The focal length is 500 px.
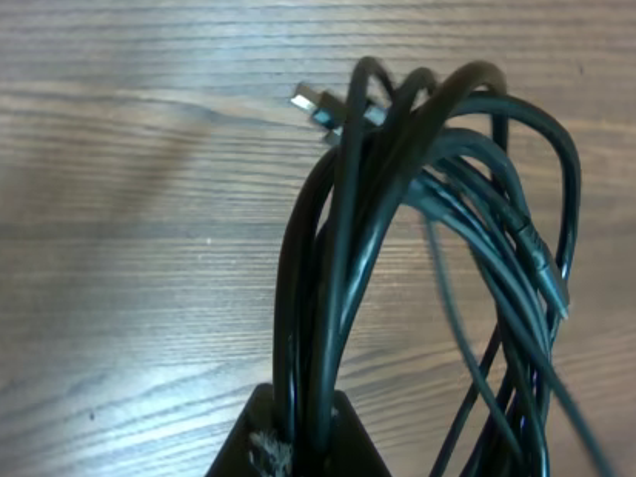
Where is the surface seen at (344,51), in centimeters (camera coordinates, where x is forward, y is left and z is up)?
(29.4, -1.5, 11.0)

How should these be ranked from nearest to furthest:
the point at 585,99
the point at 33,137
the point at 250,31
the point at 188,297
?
1. the point at 33,137
2. the point at 250,31
3. the point at 188,297
4. the point at 585,99

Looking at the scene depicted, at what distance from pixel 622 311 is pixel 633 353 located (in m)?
0.045

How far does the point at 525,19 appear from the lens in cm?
32.4

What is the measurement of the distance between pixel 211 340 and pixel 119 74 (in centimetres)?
16.2

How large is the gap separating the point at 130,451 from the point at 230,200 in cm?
17.0

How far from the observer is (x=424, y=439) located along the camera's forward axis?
379 mm

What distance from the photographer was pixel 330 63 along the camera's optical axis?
29.3 centimetres

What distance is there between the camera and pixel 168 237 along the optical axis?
0.287 meters

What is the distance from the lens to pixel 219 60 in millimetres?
274

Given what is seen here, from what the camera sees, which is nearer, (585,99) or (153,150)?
(153,150)

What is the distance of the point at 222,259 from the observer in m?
0.300

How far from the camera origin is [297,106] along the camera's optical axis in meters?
0.291

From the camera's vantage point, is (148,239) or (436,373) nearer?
(148,239)

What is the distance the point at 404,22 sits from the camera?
0.986 ft

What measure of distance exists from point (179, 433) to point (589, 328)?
32.4 centimetres

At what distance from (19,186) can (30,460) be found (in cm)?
16.4

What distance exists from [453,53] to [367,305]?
6.74 inches

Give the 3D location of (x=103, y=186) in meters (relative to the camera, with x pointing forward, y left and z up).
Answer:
(0.271, 0.117, 0.028)

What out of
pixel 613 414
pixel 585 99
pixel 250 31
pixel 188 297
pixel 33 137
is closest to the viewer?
pixel 33 137

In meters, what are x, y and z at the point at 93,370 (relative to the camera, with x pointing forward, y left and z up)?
(0.292, 0.132, -0.078)

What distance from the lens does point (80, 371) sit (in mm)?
290

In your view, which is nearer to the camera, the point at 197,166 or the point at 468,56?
the point at 197,166
